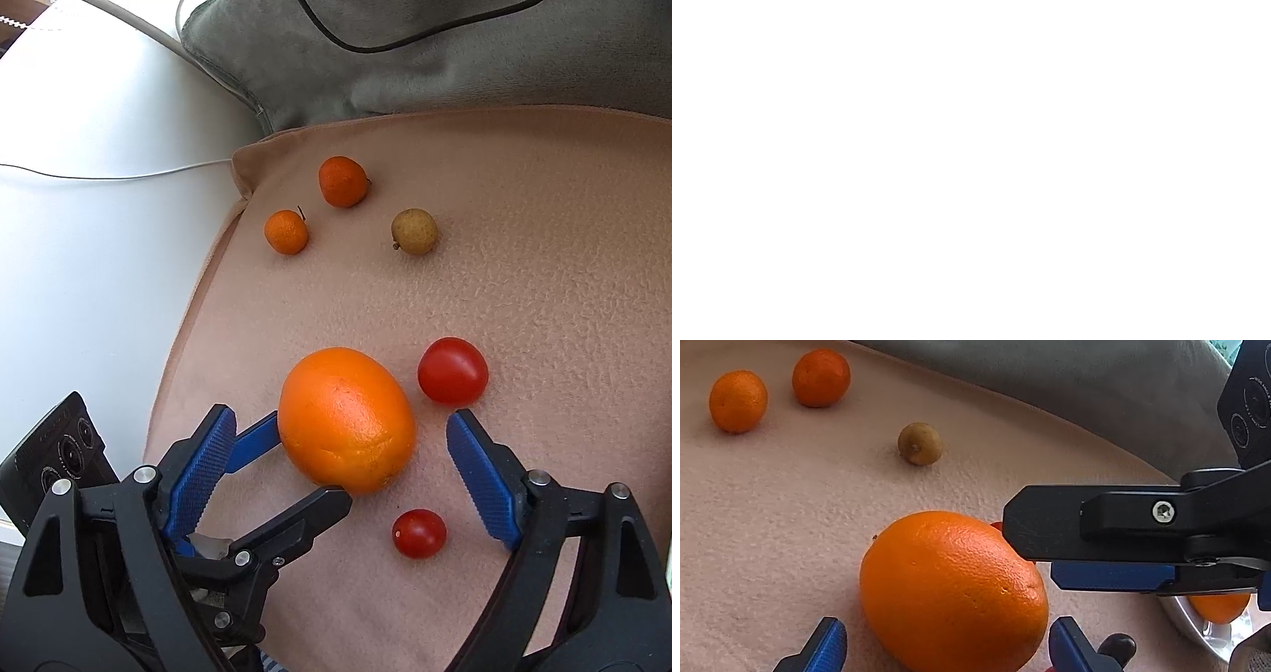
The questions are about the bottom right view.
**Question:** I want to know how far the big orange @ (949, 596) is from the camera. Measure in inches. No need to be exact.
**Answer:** 4 in

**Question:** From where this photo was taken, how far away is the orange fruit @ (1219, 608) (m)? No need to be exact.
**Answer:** 0.22 m

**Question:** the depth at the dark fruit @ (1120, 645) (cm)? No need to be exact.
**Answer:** 17 cm

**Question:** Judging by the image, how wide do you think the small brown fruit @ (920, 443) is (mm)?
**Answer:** 26 mm

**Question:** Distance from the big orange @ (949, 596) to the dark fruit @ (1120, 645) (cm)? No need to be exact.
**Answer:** 12 cm

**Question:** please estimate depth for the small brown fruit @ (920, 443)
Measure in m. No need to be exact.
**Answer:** 0.20 m

